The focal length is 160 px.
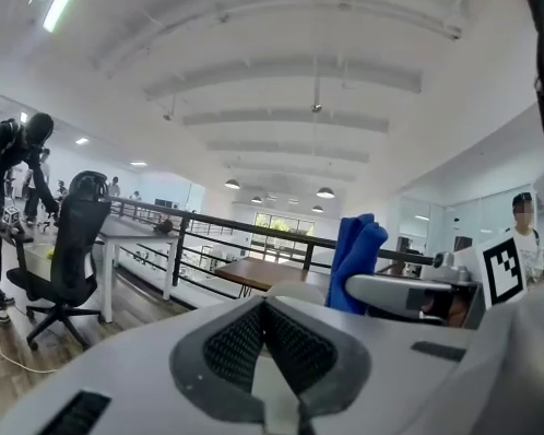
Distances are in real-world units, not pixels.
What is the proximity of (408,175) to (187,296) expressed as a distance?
3.724m

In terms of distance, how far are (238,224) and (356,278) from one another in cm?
149.3

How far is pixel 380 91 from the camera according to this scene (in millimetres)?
2288

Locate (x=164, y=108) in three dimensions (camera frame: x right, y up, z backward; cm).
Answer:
(-262.5, 273.2, -319.4)

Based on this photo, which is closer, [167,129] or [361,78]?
[361,78]

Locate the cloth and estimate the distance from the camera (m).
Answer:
(355, 257), 0.146 m

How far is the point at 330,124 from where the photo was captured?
137.36 inches

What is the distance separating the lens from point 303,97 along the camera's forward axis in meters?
3.022

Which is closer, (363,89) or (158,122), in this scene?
(363,89)

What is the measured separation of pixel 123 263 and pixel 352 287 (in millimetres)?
2783

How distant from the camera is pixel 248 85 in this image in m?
2.824

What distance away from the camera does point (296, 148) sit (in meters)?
4.899

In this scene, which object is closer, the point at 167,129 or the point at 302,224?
the point at 167,129

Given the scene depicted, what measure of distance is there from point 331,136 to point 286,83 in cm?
188.4

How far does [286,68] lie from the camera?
218.4cm

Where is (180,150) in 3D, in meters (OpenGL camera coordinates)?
(-2.983, 2.243, -4.786)

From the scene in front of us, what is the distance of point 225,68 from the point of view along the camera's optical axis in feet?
7.655

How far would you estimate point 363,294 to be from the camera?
13.2 centimetres
